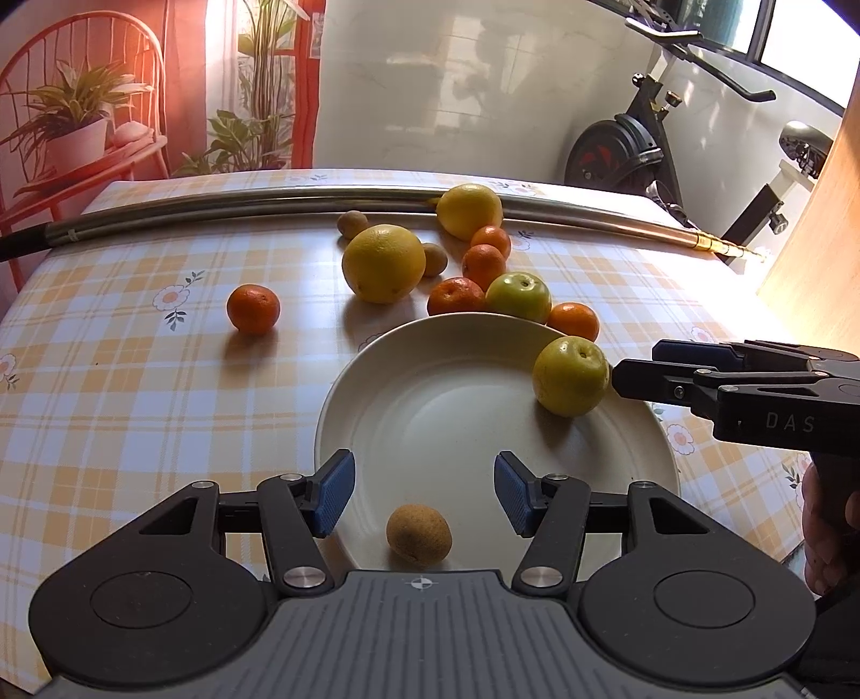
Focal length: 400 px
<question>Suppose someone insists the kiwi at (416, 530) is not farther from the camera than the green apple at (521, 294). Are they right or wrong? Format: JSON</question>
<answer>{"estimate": "right"}</answer>
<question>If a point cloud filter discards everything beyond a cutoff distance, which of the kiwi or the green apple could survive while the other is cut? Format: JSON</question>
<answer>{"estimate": "the kiwi"}</answer>
